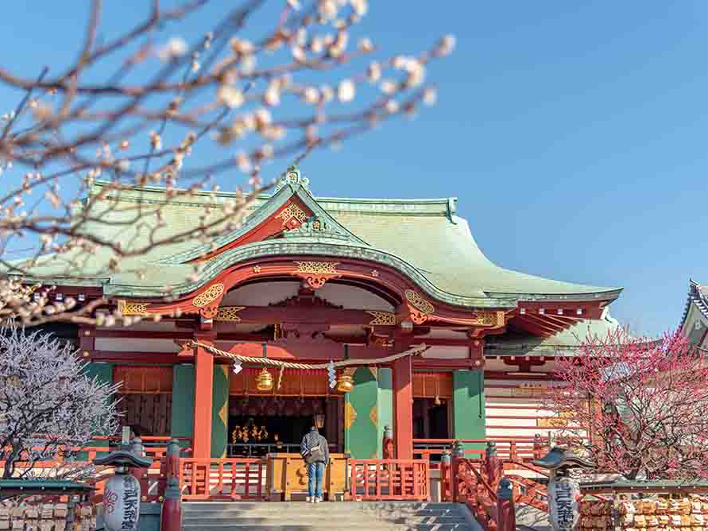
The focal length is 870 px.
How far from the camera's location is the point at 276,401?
24546 millimetres

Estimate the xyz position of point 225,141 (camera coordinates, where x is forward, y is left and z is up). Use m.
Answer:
(4.24, 0.62, 0.60)

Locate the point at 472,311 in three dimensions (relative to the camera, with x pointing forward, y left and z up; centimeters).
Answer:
(1786, -242, -93)

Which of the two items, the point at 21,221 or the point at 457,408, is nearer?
the point at 21,221

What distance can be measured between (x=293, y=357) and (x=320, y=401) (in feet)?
23.1

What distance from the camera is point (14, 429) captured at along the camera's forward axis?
1423 cm

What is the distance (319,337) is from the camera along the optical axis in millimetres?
17906

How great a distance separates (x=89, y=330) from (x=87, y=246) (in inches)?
512

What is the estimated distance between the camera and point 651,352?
17643mm

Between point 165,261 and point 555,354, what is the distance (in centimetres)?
935

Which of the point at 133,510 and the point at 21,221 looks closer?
the point at 21,221

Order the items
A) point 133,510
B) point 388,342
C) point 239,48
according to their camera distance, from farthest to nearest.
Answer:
point 388,342 > point 133,510 > point 239,48

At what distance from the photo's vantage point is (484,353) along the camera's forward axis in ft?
67.9

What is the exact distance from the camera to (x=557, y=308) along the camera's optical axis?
1891cm

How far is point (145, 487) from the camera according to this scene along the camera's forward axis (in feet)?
48.5

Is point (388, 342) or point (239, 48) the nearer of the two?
point (239, 48)

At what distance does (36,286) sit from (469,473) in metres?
8.42

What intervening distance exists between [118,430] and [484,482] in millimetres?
8863

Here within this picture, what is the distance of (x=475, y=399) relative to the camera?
20.3 m

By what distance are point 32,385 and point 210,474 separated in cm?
449

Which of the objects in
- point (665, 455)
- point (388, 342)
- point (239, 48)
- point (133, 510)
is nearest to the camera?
point (239, 48)

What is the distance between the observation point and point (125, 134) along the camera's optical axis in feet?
13.8

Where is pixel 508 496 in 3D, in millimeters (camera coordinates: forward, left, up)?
(13321, -2359, -3515)
